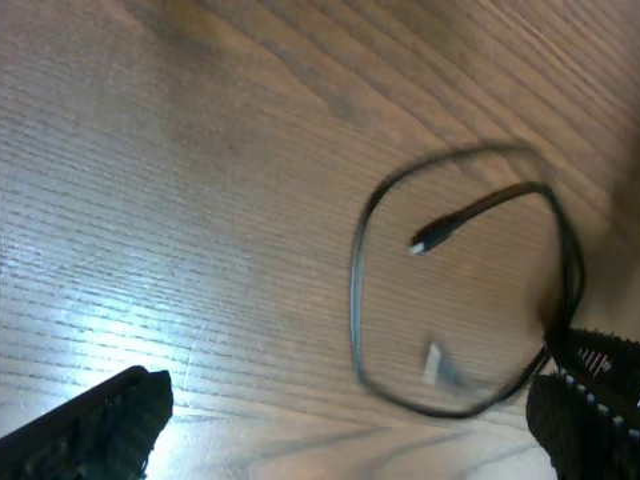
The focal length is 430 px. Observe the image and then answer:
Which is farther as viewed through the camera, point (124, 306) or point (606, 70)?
point (606, 70)

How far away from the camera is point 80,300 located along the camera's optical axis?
0.685ft

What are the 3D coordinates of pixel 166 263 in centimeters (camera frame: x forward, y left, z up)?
(21.6, 7.4, -1.1)

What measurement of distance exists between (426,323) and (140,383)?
0.221 metres

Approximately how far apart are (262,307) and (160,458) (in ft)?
0.343

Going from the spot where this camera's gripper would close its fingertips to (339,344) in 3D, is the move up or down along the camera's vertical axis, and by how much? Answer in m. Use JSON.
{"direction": "down", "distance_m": 0.030}

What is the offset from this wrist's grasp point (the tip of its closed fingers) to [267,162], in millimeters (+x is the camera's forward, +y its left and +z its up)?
(121, 32, 72)

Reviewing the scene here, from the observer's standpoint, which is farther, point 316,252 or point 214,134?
point 316,252

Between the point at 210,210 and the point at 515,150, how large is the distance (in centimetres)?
18.6

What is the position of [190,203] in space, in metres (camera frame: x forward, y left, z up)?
(0.210, 0.061, 0.017)

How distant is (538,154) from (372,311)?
0.482 feet

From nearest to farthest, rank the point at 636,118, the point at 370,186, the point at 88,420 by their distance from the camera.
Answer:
the point at 88,420 < the point at 370,186 < the point at 636,118

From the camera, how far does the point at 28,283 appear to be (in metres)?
0.199

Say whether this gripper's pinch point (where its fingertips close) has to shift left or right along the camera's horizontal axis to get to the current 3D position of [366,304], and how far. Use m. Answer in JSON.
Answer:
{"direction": "right", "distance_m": 0.022}

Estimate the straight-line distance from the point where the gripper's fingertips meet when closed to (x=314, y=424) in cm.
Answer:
20.3

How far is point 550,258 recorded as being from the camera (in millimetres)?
303

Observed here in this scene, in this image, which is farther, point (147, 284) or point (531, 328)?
point (531, 328)

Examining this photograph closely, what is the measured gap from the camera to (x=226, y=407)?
0.253 metres

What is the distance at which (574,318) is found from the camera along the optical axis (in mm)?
334

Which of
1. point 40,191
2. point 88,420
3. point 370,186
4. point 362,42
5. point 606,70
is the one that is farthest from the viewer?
point 606,70

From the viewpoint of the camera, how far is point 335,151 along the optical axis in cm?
22.5

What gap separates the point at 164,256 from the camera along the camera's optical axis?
0.215m

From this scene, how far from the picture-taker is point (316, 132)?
21.9 centimetres

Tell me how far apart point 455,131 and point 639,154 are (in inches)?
6.59

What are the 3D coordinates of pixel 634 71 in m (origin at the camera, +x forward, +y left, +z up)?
(0.275, -0.212, 0.114)

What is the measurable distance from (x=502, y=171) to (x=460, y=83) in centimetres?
6.4

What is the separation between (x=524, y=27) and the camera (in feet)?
0.779
